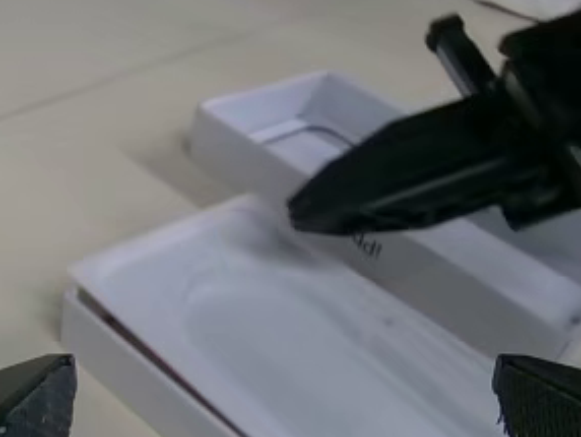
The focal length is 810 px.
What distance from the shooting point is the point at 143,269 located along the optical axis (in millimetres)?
255

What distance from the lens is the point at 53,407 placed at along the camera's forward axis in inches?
3.58

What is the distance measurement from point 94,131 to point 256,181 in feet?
0.238

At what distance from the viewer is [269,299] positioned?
10.48 inches

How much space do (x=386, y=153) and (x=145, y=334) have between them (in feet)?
0.309

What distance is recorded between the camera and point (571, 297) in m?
0.312

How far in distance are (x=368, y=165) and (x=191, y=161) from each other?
0.100 meters

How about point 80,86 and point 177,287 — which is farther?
point 80,86

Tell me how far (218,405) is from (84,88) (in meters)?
0.201

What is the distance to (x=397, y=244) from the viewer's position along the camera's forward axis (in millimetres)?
291

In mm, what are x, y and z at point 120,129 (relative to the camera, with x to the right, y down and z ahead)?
(-72, -37, 339)

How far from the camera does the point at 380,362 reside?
0.842 ft

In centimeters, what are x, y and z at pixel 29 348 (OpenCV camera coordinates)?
(-7.4, 3.7, 21.8)

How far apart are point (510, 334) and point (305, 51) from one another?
0.243m

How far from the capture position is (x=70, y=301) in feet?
0.726

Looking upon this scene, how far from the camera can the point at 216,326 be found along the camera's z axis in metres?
0.247

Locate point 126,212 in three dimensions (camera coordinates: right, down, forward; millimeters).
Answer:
(-59, -2, 287)

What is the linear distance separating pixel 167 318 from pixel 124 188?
0.262 feet

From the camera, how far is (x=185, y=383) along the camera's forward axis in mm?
213

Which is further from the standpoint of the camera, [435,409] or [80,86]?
[80,86]
